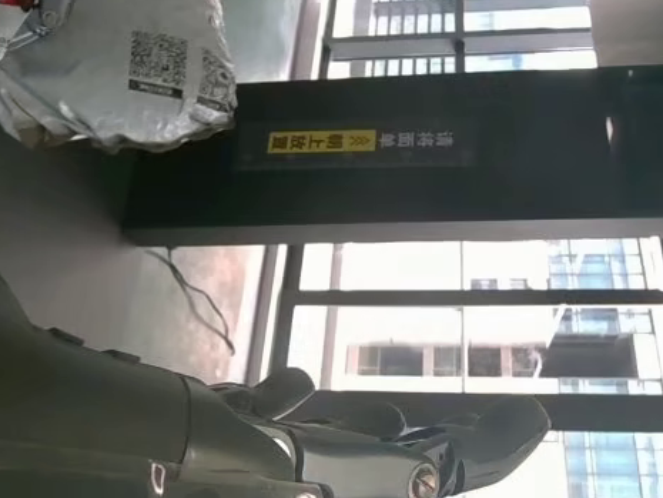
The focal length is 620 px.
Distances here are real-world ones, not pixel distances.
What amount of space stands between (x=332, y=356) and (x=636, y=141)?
3293 mm

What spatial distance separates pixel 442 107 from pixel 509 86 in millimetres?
61

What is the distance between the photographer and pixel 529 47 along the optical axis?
3808 mm

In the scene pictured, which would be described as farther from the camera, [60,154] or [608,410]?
[608,410]

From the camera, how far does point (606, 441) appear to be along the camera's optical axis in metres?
2.943

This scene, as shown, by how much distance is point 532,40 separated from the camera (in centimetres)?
381.9

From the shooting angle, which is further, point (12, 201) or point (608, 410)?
point (608, 410)

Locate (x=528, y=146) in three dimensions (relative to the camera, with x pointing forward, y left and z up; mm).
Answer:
(488, -161, 83)

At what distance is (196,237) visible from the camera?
533 mm

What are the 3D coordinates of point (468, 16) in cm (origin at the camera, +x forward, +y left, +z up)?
(408.2, -92.8, 156.2)

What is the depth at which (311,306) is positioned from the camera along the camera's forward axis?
377.5cm

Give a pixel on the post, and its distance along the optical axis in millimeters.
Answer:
[566, 147], 484 millimeters

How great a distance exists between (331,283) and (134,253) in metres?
3.365

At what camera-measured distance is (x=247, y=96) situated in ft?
1.830

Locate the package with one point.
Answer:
[123,56]

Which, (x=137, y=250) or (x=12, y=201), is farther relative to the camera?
(x=137, y=250)

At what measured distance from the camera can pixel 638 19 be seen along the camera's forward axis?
3.445m

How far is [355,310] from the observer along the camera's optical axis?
3.767 m

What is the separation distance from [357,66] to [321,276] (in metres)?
1.462
